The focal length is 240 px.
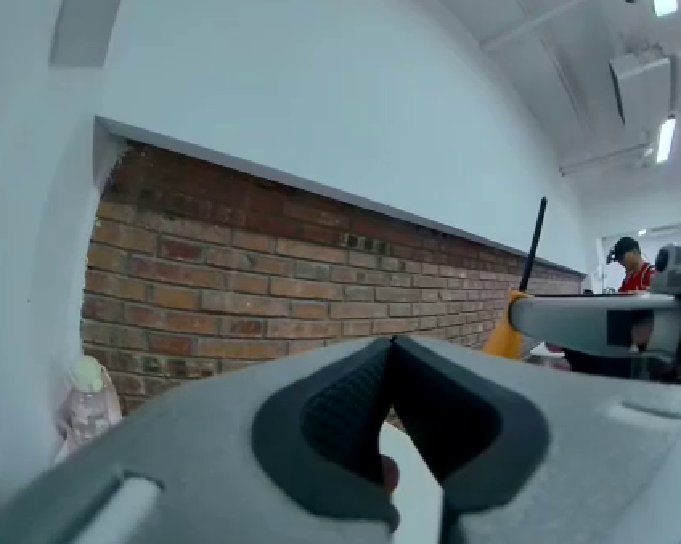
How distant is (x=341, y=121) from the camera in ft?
2.069

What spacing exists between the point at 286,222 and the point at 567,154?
3992mm

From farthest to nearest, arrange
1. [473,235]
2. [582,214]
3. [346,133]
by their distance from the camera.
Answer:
1. [582,214]
2. [473,235]
3. [346,133]

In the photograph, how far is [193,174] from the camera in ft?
1.938

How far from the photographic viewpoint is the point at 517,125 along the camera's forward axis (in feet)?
4.736

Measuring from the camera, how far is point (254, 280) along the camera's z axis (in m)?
0.684

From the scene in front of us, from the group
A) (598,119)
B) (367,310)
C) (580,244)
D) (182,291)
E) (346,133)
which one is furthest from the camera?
(580,244)

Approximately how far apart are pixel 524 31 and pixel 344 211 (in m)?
2.083

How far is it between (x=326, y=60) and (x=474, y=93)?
107.5 centimetres

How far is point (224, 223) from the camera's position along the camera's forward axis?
63.9cm

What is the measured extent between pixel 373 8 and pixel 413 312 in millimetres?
1356

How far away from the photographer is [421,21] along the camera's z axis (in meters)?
0.840

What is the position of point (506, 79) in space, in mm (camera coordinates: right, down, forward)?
(1503, -1775, 1453)

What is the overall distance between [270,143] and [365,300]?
22.87 inches

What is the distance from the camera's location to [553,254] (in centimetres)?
171.8

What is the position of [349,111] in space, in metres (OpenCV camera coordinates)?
(0.010, -0.488, 0.643)

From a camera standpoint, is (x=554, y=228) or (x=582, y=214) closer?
(x=554, y=228)

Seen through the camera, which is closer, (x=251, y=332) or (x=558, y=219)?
(x=251, y=332)

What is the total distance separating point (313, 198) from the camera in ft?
2.497

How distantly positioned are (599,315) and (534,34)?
2512 millimetres

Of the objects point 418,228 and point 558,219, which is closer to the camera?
point 418,228

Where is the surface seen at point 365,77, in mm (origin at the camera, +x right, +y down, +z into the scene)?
(59, -665, 669)

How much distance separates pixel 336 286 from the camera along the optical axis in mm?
806
